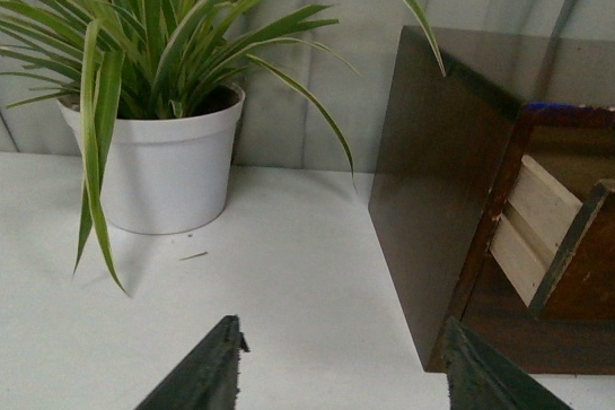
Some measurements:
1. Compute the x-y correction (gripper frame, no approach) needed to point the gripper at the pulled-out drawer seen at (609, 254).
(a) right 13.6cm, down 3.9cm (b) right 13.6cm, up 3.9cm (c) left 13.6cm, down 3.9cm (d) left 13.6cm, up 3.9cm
a
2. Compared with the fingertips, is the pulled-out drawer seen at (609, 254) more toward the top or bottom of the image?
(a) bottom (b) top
b
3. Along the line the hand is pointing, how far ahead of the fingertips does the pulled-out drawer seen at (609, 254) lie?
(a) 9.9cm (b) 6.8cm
a
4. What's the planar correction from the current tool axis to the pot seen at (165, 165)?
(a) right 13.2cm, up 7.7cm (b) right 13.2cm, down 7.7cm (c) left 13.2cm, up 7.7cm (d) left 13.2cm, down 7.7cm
d
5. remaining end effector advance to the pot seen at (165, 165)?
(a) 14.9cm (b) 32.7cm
b
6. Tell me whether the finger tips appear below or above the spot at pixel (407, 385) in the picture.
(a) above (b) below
a
